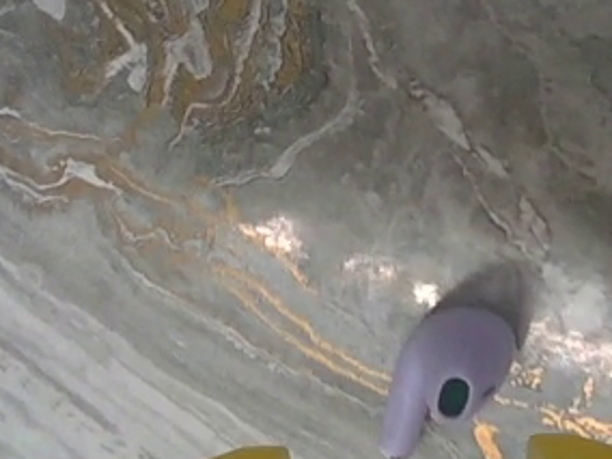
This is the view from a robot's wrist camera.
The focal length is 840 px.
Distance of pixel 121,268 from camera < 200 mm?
Yes.
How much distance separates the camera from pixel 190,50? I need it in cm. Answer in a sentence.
From the lens, pixel 190,50 is about 12.9 cm away.
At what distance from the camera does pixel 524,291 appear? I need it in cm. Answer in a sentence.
The camera is separated from pixel 524,291 by 11.7 cm.
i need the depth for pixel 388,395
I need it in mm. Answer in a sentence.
The range from the camera to pixel 388,395 is 134 mm.
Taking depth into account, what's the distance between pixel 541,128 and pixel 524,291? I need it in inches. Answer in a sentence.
The direct distance between pixel 541,128 and pixel 524,291 works out to 0.9 in.
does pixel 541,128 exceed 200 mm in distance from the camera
No.
